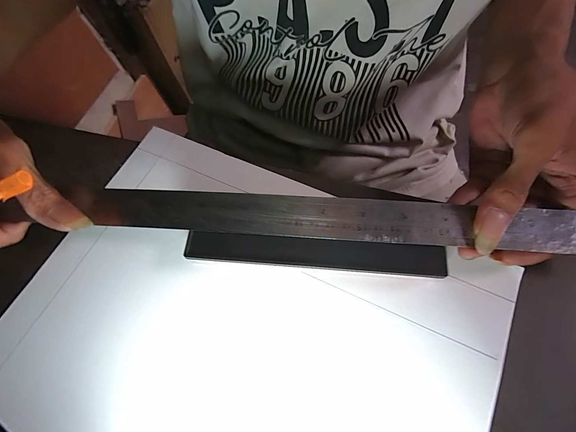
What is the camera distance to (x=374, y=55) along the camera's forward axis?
0.242 meters

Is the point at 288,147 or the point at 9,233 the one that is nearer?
the point at 9,233

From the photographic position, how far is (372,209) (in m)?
0.190

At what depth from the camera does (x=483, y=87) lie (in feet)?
0.717

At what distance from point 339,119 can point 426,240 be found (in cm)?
17.6

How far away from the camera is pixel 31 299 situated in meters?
0.211

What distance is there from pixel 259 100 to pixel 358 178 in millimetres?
153

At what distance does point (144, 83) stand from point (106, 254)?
107.0 centimetres

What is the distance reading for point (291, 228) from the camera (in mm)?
192

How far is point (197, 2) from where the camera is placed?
250 mm

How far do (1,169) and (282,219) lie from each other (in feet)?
0.575

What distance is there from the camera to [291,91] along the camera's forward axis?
297 mm

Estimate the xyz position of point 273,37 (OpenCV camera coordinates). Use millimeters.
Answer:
(-11, -154, 269)

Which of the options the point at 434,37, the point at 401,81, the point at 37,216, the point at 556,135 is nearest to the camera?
the point at 556,135

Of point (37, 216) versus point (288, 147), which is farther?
point (288, 147)

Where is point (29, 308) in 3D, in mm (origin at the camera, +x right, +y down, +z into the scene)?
(-175, 64, 208)

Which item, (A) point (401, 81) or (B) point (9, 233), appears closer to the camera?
(B) point (9, 233)

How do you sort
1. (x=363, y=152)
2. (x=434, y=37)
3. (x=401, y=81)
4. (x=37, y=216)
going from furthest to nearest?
(x=363, y=152), (x=401, y=81), (x=434, y=37), (x=37, y=216)

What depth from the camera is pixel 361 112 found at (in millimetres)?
305

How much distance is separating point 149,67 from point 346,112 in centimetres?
100.1

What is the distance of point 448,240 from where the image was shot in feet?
0.584

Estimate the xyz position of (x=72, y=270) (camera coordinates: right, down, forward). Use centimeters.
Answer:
(-15.2, 3.9, 21.7)

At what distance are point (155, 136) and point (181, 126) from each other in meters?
1.076
